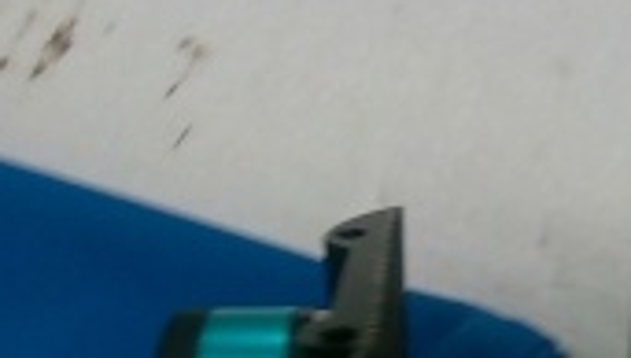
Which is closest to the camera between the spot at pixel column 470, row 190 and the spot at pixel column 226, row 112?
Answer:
spot at pixel column 470, row 190
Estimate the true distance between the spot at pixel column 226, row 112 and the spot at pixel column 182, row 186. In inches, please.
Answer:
0.7
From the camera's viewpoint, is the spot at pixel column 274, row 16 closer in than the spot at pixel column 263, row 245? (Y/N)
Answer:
N.
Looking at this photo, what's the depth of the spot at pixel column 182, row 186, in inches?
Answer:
5.9
